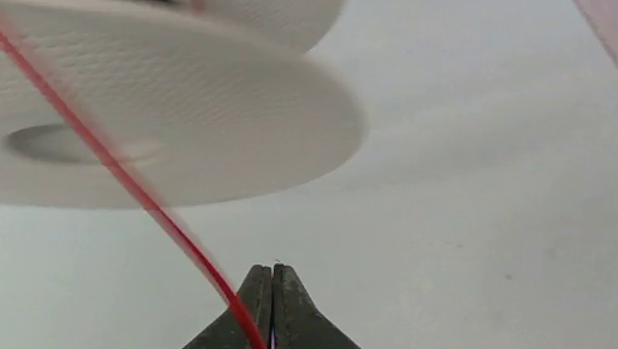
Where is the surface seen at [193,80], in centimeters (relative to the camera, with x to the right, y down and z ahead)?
(-2.8, -2.3, 13.2)

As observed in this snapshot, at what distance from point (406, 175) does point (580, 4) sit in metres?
0.336

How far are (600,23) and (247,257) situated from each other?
48.2cm

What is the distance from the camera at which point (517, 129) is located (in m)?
0.516

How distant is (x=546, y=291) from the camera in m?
0.454

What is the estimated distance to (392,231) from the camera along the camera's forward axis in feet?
1.424

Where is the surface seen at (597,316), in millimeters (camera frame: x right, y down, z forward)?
(240, 120, 459)

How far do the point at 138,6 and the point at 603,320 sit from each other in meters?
0.475

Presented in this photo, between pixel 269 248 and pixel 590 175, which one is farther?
pixel 590 175

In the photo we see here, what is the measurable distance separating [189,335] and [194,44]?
27.8 cm

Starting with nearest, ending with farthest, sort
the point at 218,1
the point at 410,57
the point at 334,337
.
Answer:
the point at 334,337
the point at 218,1
the point at 410,57

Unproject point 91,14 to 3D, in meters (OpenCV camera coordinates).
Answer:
(-0.043, -0.031, 0.106)

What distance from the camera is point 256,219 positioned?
15.87 inches

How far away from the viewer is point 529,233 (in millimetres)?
472

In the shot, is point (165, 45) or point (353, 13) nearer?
point (165, 45)

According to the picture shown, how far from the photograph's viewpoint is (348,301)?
0.399 meters

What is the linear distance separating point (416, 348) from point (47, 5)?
1.191 ft

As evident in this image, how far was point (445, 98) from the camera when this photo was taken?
506 millimetres

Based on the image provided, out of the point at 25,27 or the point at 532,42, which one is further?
the point at 532,42

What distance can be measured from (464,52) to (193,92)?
0.447m

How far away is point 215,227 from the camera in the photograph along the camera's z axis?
1.283ft

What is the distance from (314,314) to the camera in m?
0.104

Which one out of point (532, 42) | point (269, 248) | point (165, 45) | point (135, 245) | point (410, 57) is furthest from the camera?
point (532, 42)
